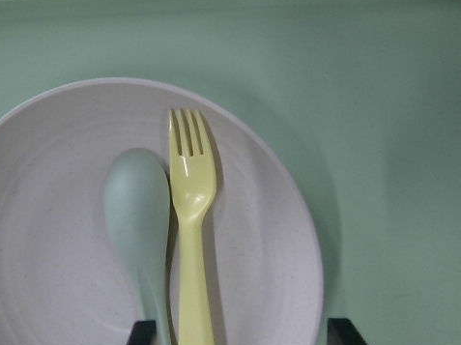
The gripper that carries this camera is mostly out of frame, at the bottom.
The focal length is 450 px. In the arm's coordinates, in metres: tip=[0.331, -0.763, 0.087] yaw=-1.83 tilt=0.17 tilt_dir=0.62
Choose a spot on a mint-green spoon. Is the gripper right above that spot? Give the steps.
Mint-green spoon: at (135, 198)
Where the gripper would land: (251, 290)
Error right in the picture ≈ -0.056 m
Error up in the picture ≈ 0.050 m
Picture right, in the arm's axes = (cos(yaw), sin(yaw)) = (cos(-1.83), sin(-1.83)) = (-0.256, -0.967)
Picture up, in the arm's axes = (-sin(yaw), cos(yaw)) = (0.967, -0.256)
Move = error right * picture right + error up * picture up = -0.056 * (-0.256, -0.967) + 0.050 * (0.967, -0.256) = (0.063, 0.041) m
Goal = tip + move = (0.331, -0.763) + (0.063, 0.041) = (0.394, -0.722) m
Distance to move = sqrt(0.063^2 + 0.041^2) = 0.075 m
Lined up (within 0.02 m)? 0.075 >= 0.02, so no
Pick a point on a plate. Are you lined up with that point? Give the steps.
Plate: at (39, 302)
Where the gripper would land: (251, 290)
Error right in the picture ≈ -0.119 m
Error up in the picture ≈ -0.008 m
Picture right, in the arm's axes = (cos(yaw), sin(yaw)) = (cos(-1.83), sin(-1.83)) = (-0.256, -0.967)
Picture up, in the arm's axes = (-sin(yaw), cos(yaw)) = (0.967, -0.256)
Move = error right * picture right + error up * picture up = -0.119 * (-0.256, -0.967) + (-0.008) * (0.967, -0.256) = (0.023, 0.117) m
Goal = tip + move = (0.331, -0.763) + (0.023, 0.117) = (0.354, -0.646) m
Distance to move = sqrt(0.023^2 + 0.117^2) = 0.119 m
Lined up (within 0.02 m)? 0.119 >= 0.02, so no
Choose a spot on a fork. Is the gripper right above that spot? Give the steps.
Fork: at (191, 159)
Where the gripper would land: (251, 290)
Error right in the picture ≈ -0.028 m
Error up in the picture ≈ 0.069 m
Picture right, in the arm's axes = (cos(yaw), sin(yaw)) = (cos(-1.83), sin(-1.83)) = (-0.256, -0.967)
Picture up, in the arm's axes = (-sin(yaw), cos(yaw)) = (0.967, -0.256)
Move = error right * picture right + error up * picture up = -0.028 * (-0.256, -0.967) + 0.069 * (0.967, -0.256) = (0.074, 0.009) m
Goal = tip + move = (0.331, -0.763) + (0.074, 0.009) = (0.405, -0.754) m
Distance to move = sqrt(0.074^2 + 0.009^2) = 0.075 m
Lined up (within 0.02 m)? 0.075 >= 0.02, so no
